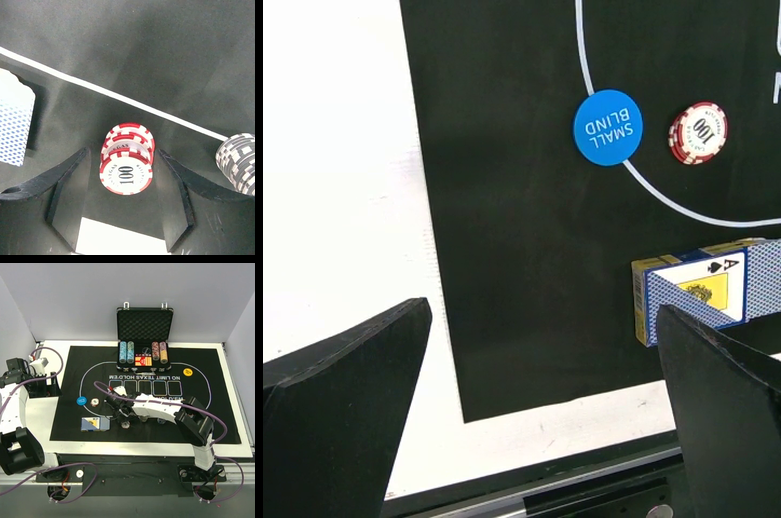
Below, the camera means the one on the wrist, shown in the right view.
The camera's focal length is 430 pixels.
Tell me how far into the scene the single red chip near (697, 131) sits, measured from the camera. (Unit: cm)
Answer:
Around 30.2 centimetres
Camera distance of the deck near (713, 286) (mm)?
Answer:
Around 331 millimetres
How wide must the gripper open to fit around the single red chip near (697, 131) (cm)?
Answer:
Around 4.7 centimetres
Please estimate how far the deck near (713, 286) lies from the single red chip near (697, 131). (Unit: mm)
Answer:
Around 118 millimetres
